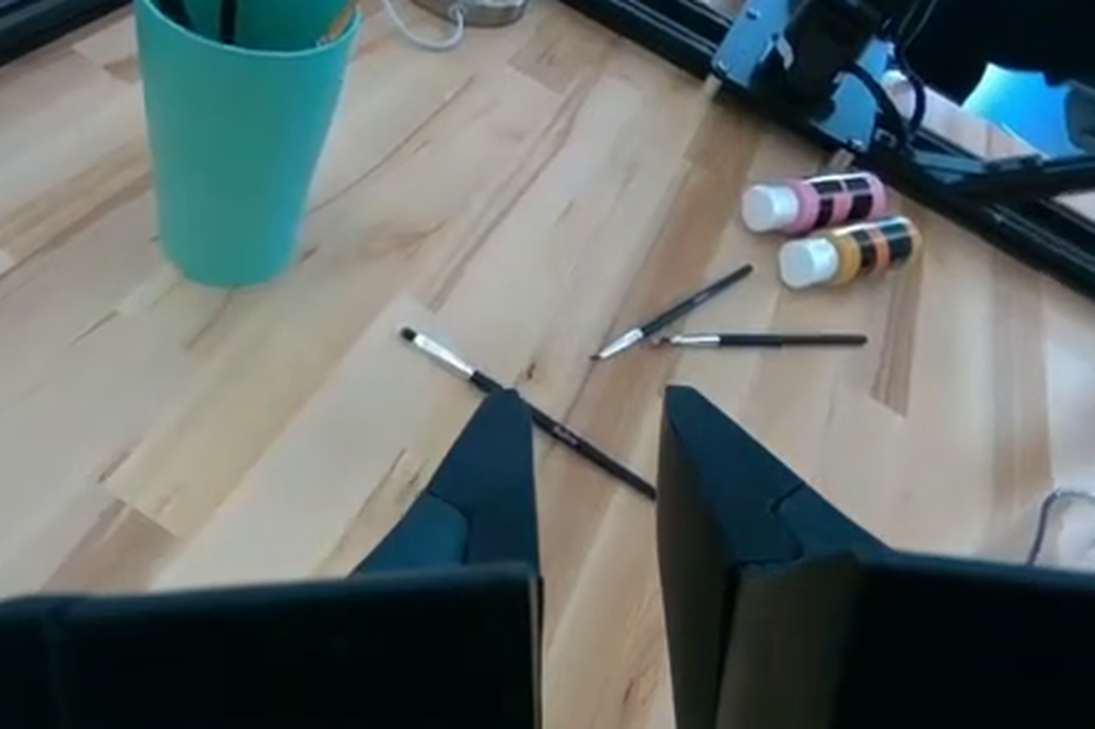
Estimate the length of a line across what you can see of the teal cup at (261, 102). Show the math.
Physical span ≈ 6.7 cm
Edge pixels: (147, 112), (336, 97)
Span in pixels = √((336 − 147)² + (112 − 97)²) = 190 px
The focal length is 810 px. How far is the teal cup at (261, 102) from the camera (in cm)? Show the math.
Depth = focal length × physical span ÷ span in pixels = 810 × 6.7 ÷ 190 = 28.6 cm
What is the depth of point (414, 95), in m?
0.482
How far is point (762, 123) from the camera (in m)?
0.586
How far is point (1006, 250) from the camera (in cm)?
58.1
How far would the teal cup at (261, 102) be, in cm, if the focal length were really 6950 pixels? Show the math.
Depth = focal length × physical span ÷ span in pixels = 6950 × 6.7 ÷ 190 = 245.1 cm
